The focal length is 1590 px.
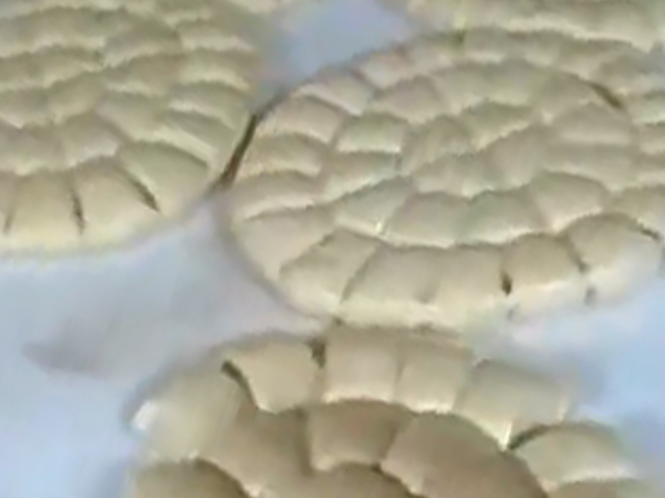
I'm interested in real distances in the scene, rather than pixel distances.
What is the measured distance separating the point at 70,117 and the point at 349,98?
0.17 meters

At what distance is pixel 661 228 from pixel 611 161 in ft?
0.20

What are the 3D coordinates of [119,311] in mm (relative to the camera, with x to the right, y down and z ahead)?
(-114, 33, 847)

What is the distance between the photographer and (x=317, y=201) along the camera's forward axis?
3.015 feet

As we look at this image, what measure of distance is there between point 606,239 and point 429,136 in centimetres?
13.5

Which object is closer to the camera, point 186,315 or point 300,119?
point 186,315

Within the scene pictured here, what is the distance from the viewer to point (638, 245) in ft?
2.79

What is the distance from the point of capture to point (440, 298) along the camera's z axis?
2.751 feet

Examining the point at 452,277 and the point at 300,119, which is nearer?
the point at 452,277

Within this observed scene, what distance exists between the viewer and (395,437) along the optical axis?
2.414ft

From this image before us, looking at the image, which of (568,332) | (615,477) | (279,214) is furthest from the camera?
(279,214)

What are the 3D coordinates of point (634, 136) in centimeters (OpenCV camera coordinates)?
(17.1, -6.4, 91.6)

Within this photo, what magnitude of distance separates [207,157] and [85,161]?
0.08 metres

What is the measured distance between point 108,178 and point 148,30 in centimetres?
17.7

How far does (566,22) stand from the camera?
1.04m

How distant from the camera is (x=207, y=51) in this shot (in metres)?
1.02

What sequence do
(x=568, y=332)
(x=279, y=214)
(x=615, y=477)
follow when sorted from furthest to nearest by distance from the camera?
(x=279, y=214)
(x=568, y=332)
(x=615, y=477)

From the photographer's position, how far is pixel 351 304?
84.2cm

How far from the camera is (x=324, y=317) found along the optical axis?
84.3 cm

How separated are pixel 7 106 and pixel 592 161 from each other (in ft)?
1.19

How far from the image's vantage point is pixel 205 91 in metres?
1.00

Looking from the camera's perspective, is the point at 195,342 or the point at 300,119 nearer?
the point at 195,342

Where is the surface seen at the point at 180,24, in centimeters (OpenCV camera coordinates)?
(-10.1, -14.9, 105.6)
